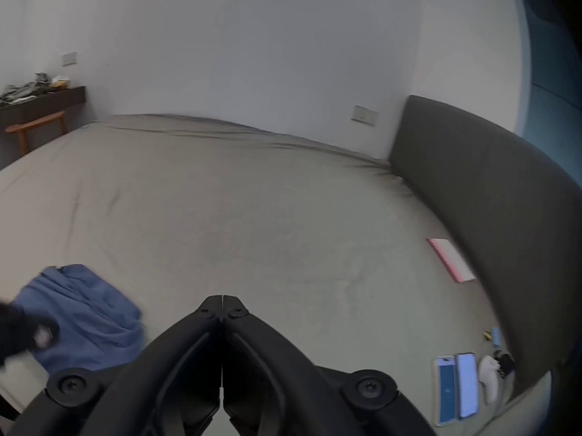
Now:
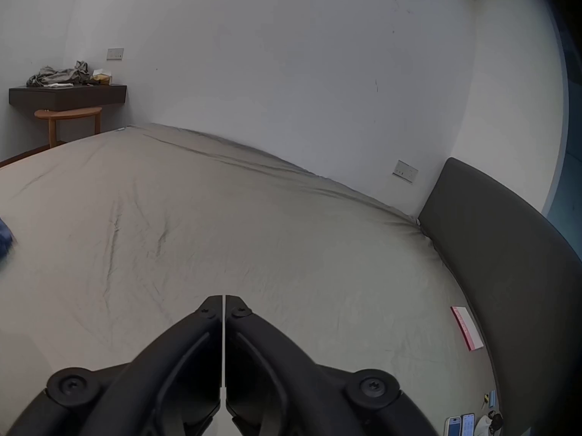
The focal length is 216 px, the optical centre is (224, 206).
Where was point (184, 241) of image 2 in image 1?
[131, 202]
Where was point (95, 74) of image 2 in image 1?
[54, 81]
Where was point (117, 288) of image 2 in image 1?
[75, 245]
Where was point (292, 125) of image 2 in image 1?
[242, 89]
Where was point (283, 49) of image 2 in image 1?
[221, 21]
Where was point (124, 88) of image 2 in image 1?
[82, 88]
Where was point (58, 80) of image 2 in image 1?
[21, 95]
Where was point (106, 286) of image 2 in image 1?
[66, 244]
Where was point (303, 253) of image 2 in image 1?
[245, 197]
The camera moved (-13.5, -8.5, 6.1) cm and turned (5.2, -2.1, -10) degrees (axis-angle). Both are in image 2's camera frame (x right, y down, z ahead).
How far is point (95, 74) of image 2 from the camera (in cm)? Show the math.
In image 1: (54, 81)
Lens distortion: too large to triangulate
Depth ≈ 117.3 cm
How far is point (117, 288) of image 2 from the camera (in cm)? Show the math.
In image 1: (75, 245)
Lens distortion: too large to triangulate
Depth ≈ 34.6 cm
